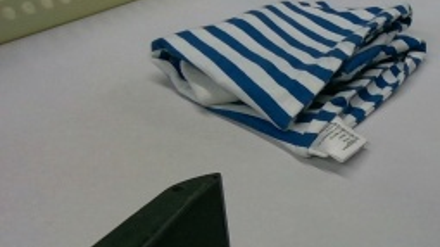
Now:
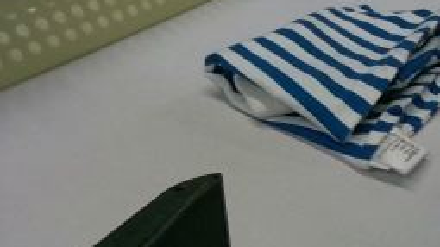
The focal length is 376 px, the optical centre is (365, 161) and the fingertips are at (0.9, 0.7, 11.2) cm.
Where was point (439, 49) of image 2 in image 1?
[388, 45]
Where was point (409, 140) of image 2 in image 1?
[350, 130]
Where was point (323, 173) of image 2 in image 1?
[263, 160]
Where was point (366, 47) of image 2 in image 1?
[316, 40]
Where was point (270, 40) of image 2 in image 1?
[219, 28]
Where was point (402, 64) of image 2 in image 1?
[348, 57]
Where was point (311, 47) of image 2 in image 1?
[260, 37]
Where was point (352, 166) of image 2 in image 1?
[293, 154]
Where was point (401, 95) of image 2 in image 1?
[346, 87]
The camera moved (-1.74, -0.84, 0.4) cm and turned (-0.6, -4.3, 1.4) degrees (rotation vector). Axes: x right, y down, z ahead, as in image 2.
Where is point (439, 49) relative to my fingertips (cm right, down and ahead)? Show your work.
In image 1: (388, 45)
Lens distortion: small
With the camera's turn undone = (388, 45) rotated by (0.6, 4.3, -1.4) degrees = (414, 39)
Disparity in x = 414 − 439 = -25 px
Pixels from centre = 414 − 365 = 49 px
Depth = (focal length × move right − pixels from centre × move ahead) / disparity = (376 × (-1.74) − 49 × 0.4) / (-25) = (-654.24 − 19.6) / (-25) = -673.84 / (-25) = 27.0 cm
Right of the camera = (x − centre x) × depth / focal length = (439 − 365) × 27.0 / 376 = 5.3 cm
Down from the camera = (y − centre y) × depth / focal length = (49 − 161) × 27.0 / 376 = -8.0 cm
Offset = (right, down, depth) − fingertips = (5.3, -8.0, 27.0) − (0.9, 0.7, 11.2) = (4.4, -8.7, 15.8) cm
Between the fingers? no
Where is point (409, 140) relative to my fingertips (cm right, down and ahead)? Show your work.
In image 1: (350, 130)
Lens distortion: small
With the camera's turn undone = (350, 130) rotated by (0.6, 4.3, -1.4) degrees = (377, 126)
Disparity in x = 377 − 409 = -32 px
Pixels from centre = 377 − 365 = 12 px
Depth = (focal length × move right − pixels from centre × move ahead) / disparity = (376 × (-1.74) − 12 × 0.4) / (-32) = (-654.24 − 4.8) / (-32) = -659.04 / (-32) = 20.6 cm
Right of the camera = (x − centre x) × depth / focal length = (409 − 365) × 20.6 / 376 = 2.4 cm
Down from the camera = (y − centre y) × depth / focal length = (140 − 161) × 20.6 / 376 = -1.2 cm
Offset = (right, down, depth) − fingertips = (2.4, -1.2, 20.6) − (0.9, 0.7, 11.2) = (1.5, -1.9, 9.4) cm
Between the fingers? no
